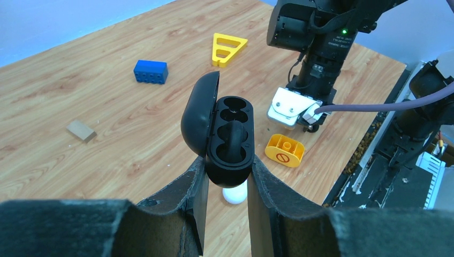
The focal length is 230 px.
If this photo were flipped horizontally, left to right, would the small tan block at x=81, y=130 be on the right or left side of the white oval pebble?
Right.
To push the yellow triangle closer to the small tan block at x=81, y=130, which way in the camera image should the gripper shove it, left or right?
Left.
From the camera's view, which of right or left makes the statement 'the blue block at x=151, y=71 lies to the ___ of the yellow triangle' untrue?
Right.
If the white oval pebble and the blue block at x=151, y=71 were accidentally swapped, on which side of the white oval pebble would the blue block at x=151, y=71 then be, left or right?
Right.
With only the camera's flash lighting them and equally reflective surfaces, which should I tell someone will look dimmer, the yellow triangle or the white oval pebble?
The yellow triangle.
